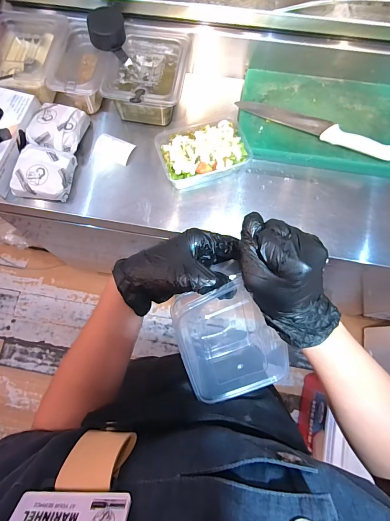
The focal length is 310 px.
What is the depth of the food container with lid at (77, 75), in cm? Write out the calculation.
Edges: (85, 29), (57, 102)
Physical size ≈ 16.3 cm
Apparent size = √((85 − 57)² + (102 − 29)²) = 78 px
Distance from the camera = focal length × physical size ÷ apparent size = 310 × 16.3 ÷ 78 = 64.8 cm
